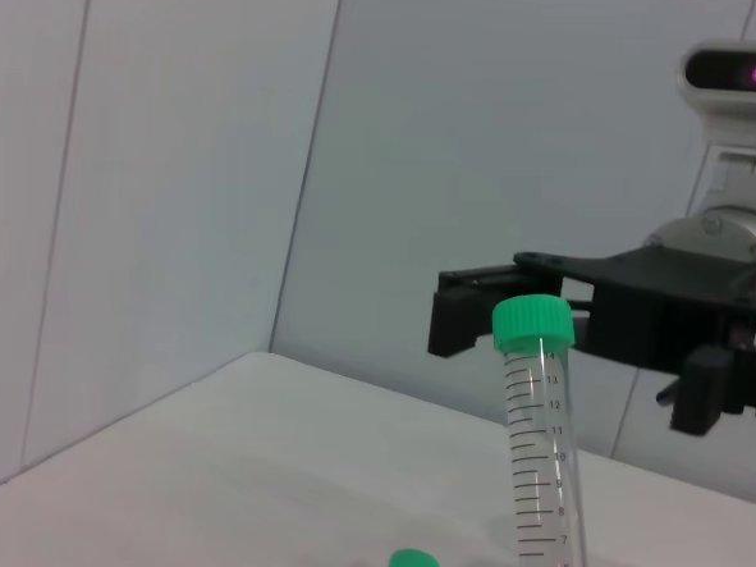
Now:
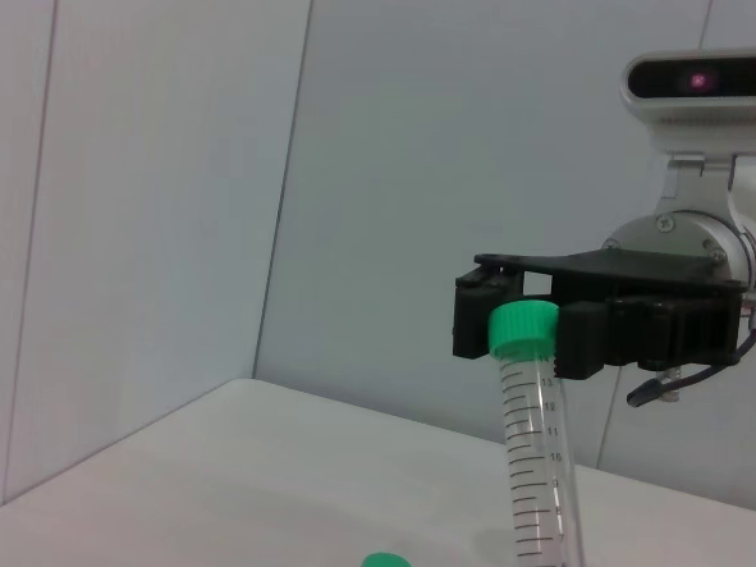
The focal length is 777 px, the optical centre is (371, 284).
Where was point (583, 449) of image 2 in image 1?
[598, 437]
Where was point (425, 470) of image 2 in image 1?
[440, 453]
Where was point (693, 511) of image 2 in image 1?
[708, 505]
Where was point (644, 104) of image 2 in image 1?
[699, 94]
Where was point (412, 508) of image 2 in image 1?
[427, 492]
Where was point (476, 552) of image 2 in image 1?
[491, 540]
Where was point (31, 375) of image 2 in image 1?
[51, 345]
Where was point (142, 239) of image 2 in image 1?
[165, 211]
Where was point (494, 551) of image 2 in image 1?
[508, 539]
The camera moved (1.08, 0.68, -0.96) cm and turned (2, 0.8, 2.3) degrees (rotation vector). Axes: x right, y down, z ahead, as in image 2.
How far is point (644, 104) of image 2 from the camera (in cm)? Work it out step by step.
Same point in image 1: (699, 94)
Lens distortion: small
With the camera's turn undone = (699, 94) rotated by (-2, -0.8, -2.3) degrees = (676, 111)
Shift in x = 676 - 644 = 32 px
Pixels from centre = 676 - 371 = 305 px
Depth = (focal length * move right - pixels from centre * move ahead) / shift = (777 * 1.08 - 305 * (-0.96)) / 32 = (839.16 - (-292.8)) / 32 = 1131.96 / 32 = 35.4 cm
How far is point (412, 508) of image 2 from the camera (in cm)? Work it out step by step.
Same point in image 1: (427, 492)
Lens distortion: small
With the camera's turn undone = (427, 492) rotated by (-2, -0.8, -2.3) degrees = (426, 519)
Shift in x = 426 - 412 = 14 px
Pixels from centre = 426 - 371 = 55 px
Depth = (focal length * move right - pixels from centre * move ahead) / shift = (777 * 1.08 - 55 * (-0.96)) / 14 = (839.16 - (-52.8)) / 14 = 891.96 / 14 = 63.7 cm
